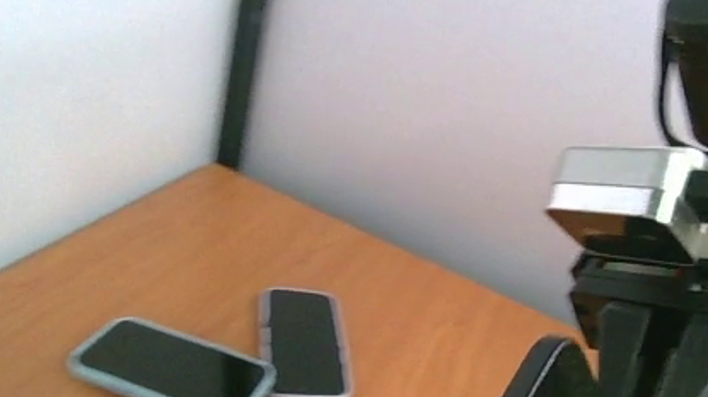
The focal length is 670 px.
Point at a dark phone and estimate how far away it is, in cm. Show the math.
Position in the image: (304, 343)
Opposite edges: (261, 346), (345, 346)
Apparent size = 345 - 261 = 84 px
True size ~ 7.8 cm
Distance = focal length * true size / apparent size = 670 * 7.8 / 84 = 62.2 cm
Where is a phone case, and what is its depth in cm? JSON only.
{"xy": [81, 370], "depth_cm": 52.8}
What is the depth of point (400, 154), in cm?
84.4
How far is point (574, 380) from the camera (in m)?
0.178
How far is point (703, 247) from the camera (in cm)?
23.4
